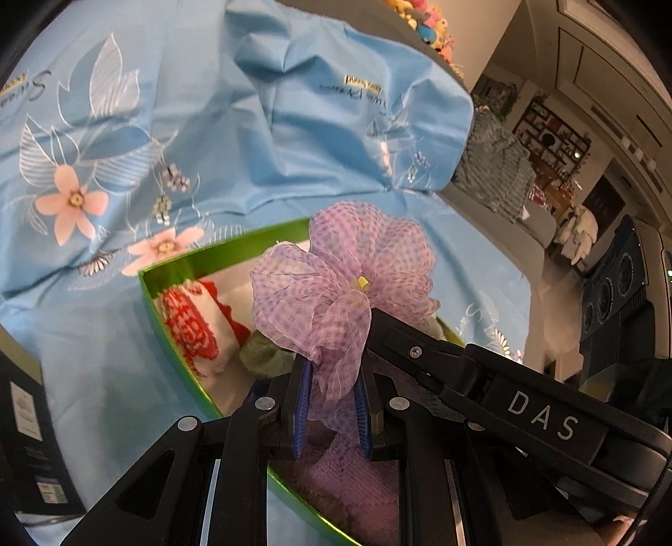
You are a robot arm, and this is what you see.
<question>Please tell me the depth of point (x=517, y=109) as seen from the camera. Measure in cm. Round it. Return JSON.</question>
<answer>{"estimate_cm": 258}</answer>
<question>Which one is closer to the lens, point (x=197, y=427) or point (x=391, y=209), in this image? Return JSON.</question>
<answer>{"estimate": "point (x=197, y=427)"}</answer>
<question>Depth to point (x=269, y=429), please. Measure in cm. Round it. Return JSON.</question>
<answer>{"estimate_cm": 7}</answer>
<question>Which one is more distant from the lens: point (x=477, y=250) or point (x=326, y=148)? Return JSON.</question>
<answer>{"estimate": "point (x=477, y=250)"}</answer>
